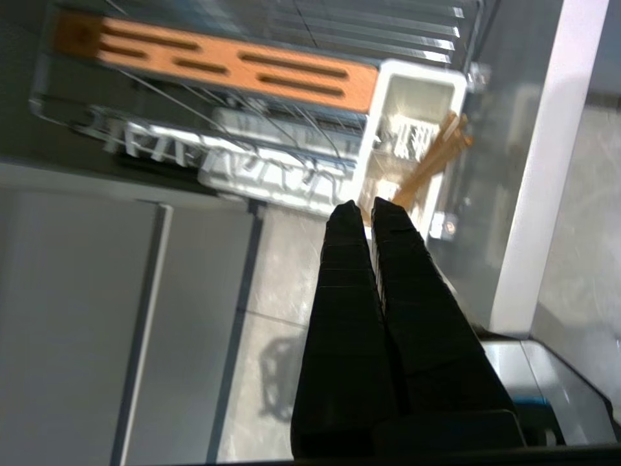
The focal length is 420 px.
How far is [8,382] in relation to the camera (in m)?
0.405

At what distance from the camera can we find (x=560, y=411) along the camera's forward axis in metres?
0.642

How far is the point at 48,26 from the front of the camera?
44.2cm

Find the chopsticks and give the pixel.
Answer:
(433, 162)

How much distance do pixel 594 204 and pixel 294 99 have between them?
0.737 meters

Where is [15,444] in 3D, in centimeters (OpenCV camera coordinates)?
(-29.0, 20.9, 42.6)

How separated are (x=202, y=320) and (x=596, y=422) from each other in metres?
0.688

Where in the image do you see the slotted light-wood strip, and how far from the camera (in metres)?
(233, 62), 0.404 metres

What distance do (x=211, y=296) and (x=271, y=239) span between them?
233 mm

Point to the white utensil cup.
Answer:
(411, 136)

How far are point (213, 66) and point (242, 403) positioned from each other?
2.848 ft

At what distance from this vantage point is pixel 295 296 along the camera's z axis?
3.244 ft

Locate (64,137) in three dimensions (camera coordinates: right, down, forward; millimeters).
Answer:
(-272, -105, 480)

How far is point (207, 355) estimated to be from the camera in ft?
2.756

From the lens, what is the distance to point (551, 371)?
0.639 m

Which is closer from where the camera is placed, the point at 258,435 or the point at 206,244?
the point at 206,244

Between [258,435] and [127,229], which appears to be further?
[258,435]

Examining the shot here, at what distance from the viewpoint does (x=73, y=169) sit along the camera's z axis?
478 mm

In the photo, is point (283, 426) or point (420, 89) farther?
point (283, 426)

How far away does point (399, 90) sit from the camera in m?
0.368
